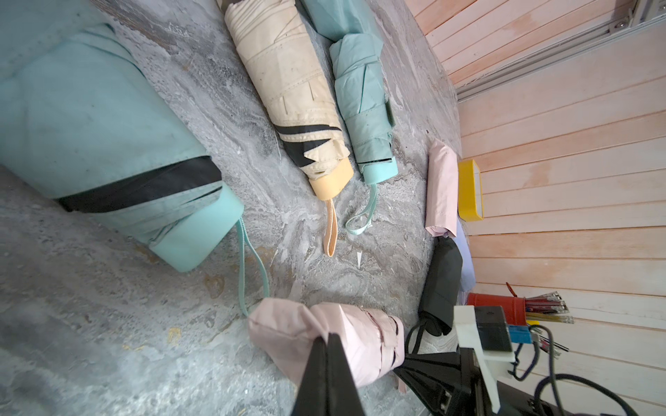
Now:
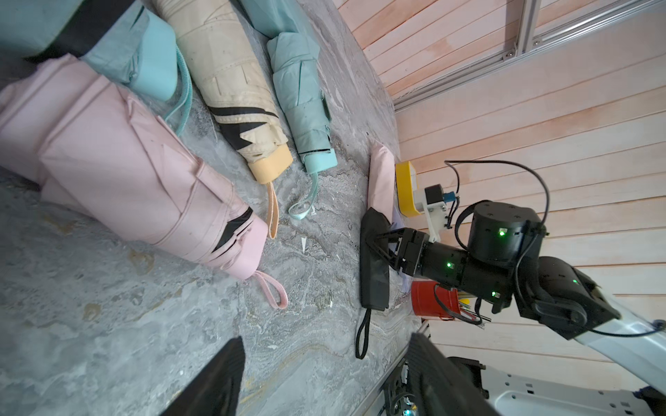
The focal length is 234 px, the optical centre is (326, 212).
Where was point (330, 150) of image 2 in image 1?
[391, 159]
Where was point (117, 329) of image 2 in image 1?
[193, 351]
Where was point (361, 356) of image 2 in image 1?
hidden
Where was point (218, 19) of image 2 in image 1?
[287, 36]
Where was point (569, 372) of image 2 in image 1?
out of view
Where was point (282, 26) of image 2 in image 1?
[347, 27]
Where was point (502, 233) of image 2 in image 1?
moved
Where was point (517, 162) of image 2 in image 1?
[618, 161]
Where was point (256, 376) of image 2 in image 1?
hidden
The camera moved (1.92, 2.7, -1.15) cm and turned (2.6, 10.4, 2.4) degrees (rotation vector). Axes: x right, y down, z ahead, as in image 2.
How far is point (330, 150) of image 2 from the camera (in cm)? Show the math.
Same point in image 1: (391, 159)
Lens distortion: small
With the camera's turn undone = (391, 159) rotated by (-2.6, -10.4, -2.4) degrees = (345, 170)
Disparity in y = 170 - 150 = 20 px
Pixels from centre = 170 - 212 = -42 px
Depth = (focal length * move down - pixels from centre * move ahead) / disparity = (234 * 2.7 - (-42) * (-1.15)) / 20 = (631.8 - 48.3) / 20 = 583.5 / 20 = 29.2 cm
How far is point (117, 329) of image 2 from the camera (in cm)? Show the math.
Same point in image 1: (193, 351)
Lens distortion: small, but non-square pixels can throw off triangulation
Estimated depth ≈ 13.7 cm
